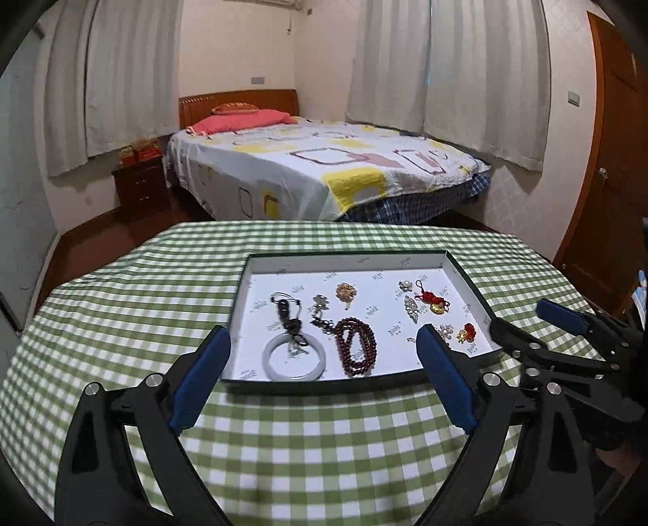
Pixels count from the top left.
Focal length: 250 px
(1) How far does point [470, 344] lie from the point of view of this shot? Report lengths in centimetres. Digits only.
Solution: 27.2
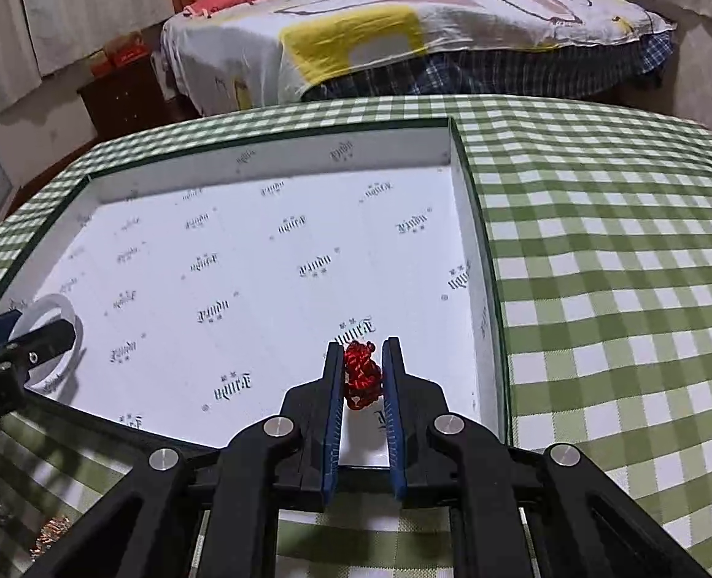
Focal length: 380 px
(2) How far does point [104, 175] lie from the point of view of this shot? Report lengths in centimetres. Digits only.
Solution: 28.0
